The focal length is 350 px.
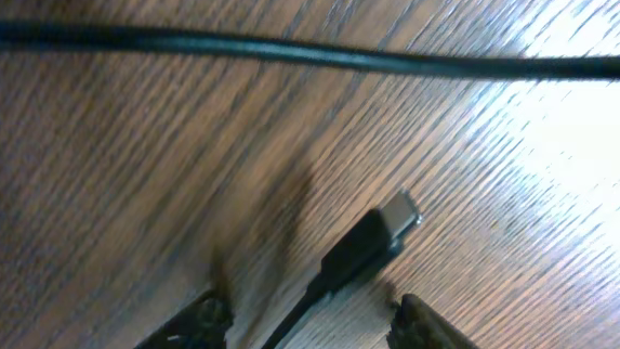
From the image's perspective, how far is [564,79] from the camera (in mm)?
83

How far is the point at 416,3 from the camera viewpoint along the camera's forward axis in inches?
3.10

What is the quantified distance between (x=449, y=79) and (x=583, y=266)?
0.227ft

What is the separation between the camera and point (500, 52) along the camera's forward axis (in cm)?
8.2

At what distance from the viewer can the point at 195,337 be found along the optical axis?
0.071 meters

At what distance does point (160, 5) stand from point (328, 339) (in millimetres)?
99

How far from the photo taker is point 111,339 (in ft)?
0.342

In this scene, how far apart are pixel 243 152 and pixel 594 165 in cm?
9.1

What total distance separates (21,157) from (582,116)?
0.461 feet

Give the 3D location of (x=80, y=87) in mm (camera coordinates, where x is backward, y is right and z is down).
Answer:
(-83, -54, -20)

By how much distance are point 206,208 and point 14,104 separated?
2.00 inches

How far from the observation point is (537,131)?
0.287ft

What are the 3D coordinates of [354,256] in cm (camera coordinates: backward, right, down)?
(-9.1, 1.2, 2.1)

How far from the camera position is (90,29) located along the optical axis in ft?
0.259

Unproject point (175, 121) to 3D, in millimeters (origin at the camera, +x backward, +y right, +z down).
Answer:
(-86, -32, -13)

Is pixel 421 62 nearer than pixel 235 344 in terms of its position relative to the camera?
Yes

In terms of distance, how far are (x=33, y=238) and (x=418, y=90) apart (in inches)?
4.24

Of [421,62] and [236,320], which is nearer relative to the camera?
[421,62]

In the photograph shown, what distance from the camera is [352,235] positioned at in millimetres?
94

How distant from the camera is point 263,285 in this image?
3.92 inches

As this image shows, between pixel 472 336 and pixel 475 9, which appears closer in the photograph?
pixel 475 9
